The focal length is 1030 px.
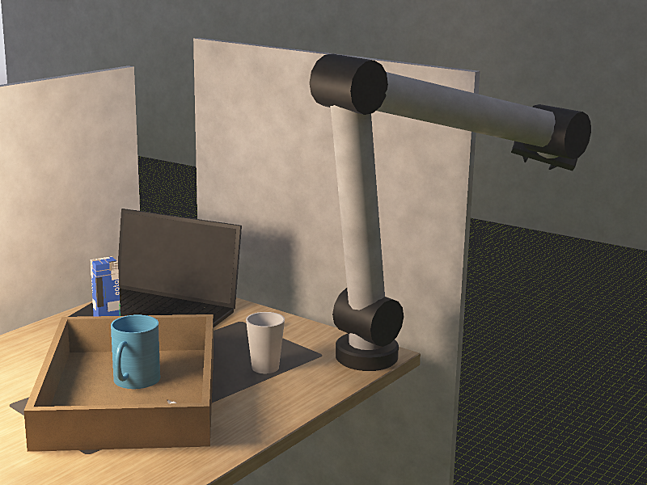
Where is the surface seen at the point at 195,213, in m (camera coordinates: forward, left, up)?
(5.435, 0.678, 0.152)

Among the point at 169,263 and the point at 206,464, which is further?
the point at 169,263

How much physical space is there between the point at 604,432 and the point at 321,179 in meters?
1.48

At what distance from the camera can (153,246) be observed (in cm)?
233.7

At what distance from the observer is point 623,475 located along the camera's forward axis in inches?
117.97

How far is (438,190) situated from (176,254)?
2.008 feet

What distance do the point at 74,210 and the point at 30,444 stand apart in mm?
775

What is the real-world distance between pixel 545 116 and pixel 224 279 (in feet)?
2.55

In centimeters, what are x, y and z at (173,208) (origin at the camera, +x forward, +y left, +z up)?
(552.8, 80.7, 18.5)

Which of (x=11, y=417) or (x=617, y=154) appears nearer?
(x=11, y=417)

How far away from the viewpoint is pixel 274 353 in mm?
1979

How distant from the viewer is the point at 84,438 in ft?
5.57

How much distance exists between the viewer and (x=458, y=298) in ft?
7.14

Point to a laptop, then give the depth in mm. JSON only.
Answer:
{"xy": [175, 266], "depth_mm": 2320}

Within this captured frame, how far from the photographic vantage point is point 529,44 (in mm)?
5031

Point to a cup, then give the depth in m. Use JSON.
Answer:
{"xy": [265, 340], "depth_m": 1.960}

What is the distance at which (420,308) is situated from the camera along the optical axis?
7.363 ft

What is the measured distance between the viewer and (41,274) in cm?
230.7

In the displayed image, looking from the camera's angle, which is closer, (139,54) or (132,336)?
(132,336)
